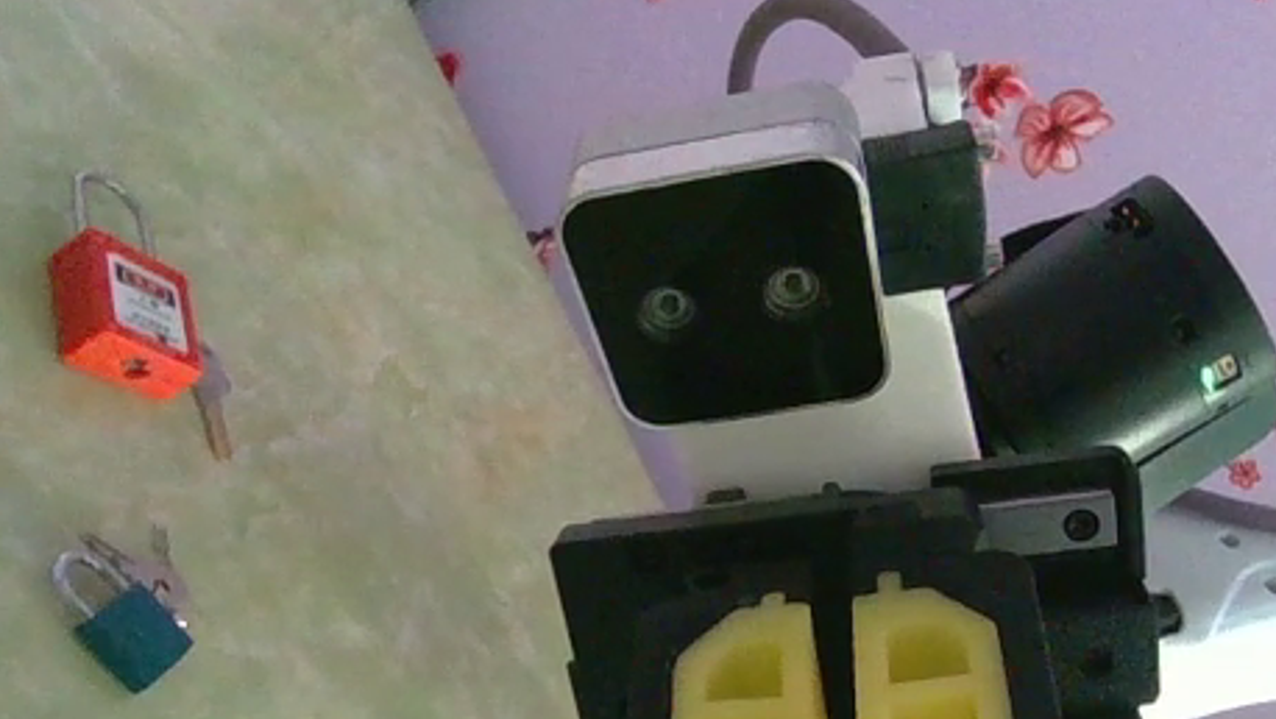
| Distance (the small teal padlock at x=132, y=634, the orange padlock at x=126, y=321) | 108 mm |
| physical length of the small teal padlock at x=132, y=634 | 44 mm |
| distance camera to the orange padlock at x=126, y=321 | 349 mm |
